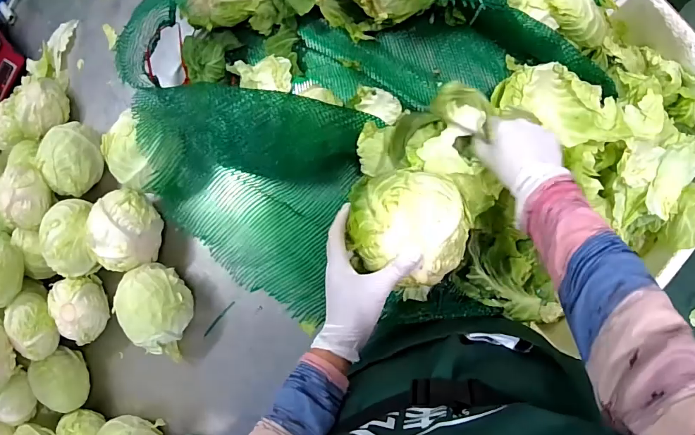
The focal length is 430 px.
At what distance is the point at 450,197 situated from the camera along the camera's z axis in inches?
18.25

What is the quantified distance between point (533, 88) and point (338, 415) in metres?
0.472

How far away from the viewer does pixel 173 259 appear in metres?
0.663

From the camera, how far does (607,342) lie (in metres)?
0.300

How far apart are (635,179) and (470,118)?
24.9cm

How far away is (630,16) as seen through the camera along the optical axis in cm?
69.2

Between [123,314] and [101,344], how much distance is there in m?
0.208

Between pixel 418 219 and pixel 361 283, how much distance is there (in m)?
0.089

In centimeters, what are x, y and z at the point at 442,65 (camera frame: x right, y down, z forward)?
(13.2, -21.7, 58.0)

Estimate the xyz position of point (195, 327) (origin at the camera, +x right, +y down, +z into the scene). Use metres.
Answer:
(-0.244, 0.174, 0.643)

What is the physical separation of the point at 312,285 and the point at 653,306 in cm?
38.3

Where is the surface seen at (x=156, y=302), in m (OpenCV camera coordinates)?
(-0.266, 0.119, 0.550)

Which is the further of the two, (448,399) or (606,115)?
(606,115)

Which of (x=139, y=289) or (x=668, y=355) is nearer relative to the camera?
(x=668, y=355)

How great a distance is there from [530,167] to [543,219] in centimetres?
6.3

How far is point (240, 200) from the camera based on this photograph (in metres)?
0.530

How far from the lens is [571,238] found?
0.358 meters

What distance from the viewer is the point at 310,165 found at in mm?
564

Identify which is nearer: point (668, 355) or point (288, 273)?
point (668, 355)

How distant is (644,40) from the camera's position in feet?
2.319

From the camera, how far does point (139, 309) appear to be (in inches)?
21.06

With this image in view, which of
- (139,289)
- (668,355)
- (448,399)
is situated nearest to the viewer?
(668,355)

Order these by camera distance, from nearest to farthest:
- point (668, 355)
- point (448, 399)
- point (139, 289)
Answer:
point (668, 355), point (448, 399), point (139, 289)
